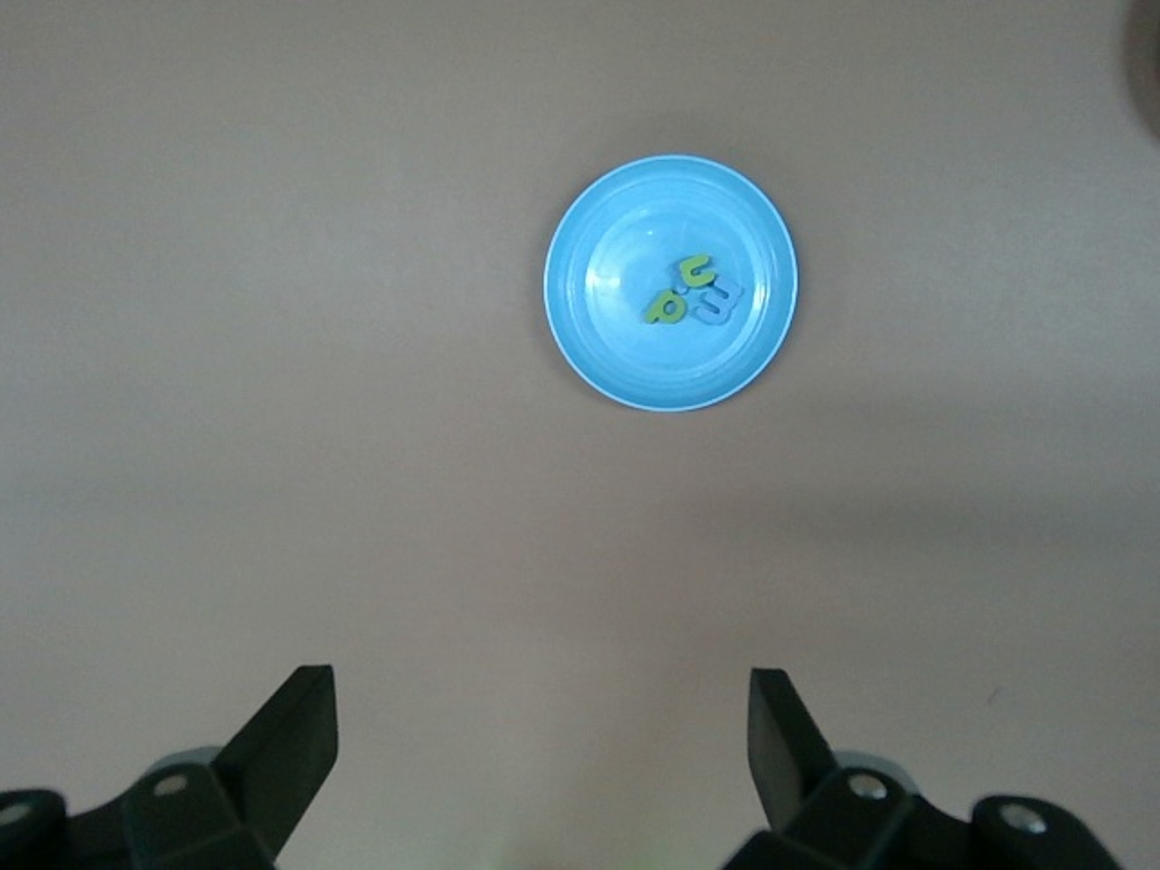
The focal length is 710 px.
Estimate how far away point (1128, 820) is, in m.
0.627
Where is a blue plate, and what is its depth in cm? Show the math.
Pixel: (671, 276)
Endpoints: (671, 156), (671, 410)
Size in pixels = 410 − 156 = 254 px
Physical size ≈ 19.9 cm
Depth = focal length × physical size / size in pixels = 710 × 19.9 / 254 = 55.6 cm
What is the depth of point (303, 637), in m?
0.661
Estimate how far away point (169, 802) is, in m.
0.100
